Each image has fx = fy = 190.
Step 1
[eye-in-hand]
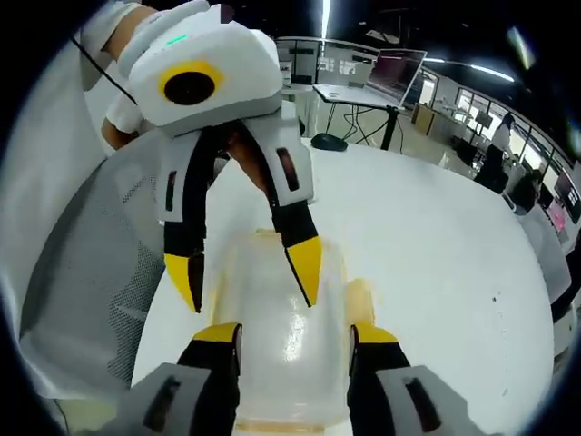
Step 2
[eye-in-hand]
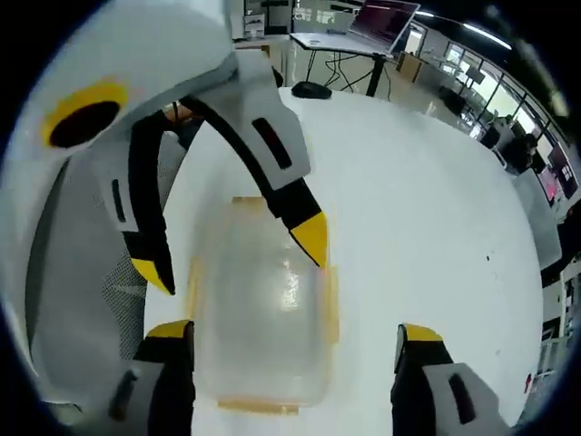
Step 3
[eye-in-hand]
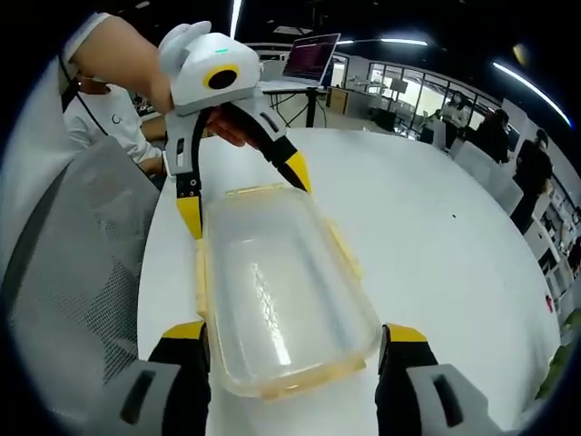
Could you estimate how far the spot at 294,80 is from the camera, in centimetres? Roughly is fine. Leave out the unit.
62

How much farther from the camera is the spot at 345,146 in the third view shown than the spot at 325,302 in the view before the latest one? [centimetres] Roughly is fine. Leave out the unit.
30

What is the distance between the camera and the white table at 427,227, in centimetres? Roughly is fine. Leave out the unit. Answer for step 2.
25

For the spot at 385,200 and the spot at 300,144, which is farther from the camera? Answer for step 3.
spot at 300,144

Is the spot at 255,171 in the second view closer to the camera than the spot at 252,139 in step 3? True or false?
True

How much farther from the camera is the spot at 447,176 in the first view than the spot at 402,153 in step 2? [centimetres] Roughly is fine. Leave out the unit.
15

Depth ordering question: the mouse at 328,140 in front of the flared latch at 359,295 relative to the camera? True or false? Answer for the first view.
False

